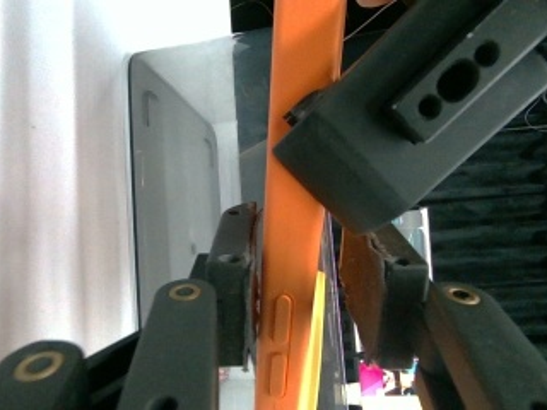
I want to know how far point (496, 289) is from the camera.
It's 187.7 centimeters away.

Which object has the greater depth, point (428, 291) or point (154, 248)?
Point (154, 248) sits farther back.

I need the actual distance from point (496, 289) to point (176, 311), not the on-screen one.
My estimate is 217.8 centimeters.

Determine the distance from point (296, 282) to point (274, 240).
About 1.0 centimeters.

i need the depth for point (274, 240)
The camera is 7.4 centimeters from point (274, 240).

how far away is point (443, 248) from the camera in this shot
Around 189.6 centimeters.

